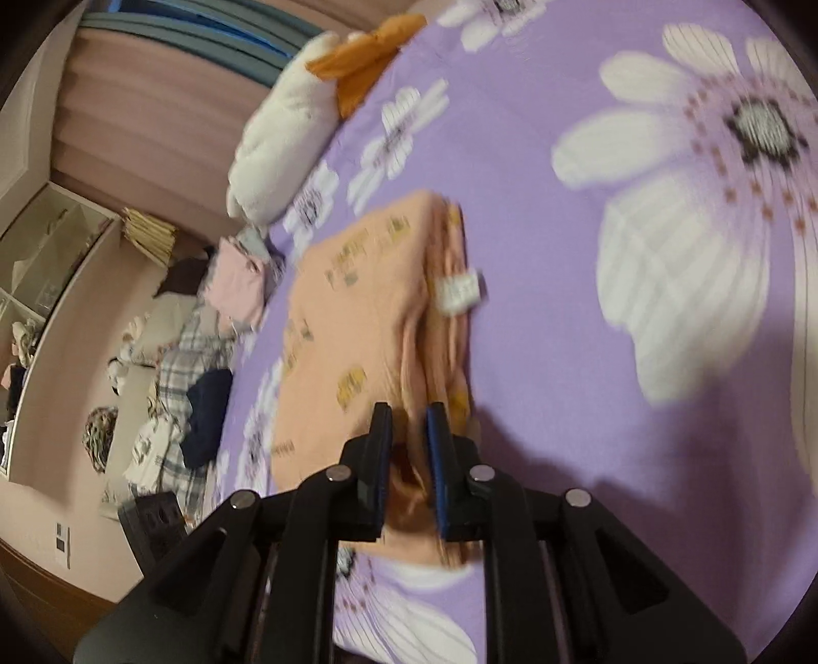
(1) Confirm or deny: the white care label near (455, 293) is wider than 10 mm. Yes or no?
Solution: yes
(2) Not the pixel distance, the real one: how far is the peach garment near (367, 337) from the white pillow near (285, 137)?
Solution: 59.0 cm
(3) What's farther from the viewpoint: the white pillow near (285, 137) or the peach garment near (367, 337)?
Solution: the white pillow
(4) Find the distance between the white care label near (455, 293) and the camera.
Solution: 15.7 cm
